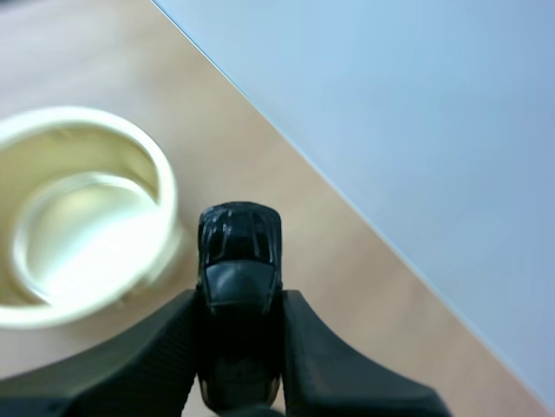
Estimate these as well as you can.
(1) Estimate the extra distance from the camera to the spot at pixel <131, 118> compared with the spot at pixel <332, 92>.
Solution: 2.6 in farther.
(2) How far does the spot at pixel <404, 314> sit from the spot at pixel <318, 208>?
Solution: 5.0 in
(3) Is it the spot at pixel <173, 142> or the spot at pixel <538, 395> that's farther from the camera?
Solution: The spot at pixel <173, 142> lies farther out.
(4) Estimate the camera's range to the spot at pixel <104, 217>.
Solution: Roughly 12.2 in from the viewpoint.
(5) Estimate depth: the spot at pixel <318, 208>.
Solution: That's 13.5 in.
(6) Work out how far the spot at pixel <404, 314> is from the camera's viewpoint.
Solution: The spot at pixel <404, 314> sits about 12.0 in away.
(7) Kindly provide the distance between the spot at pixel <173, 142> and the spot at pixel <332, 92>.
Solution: They're about 6.9 in apart.
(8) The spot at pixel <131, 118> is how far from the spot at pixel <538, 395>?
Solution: Somewhere around 18.4 in.
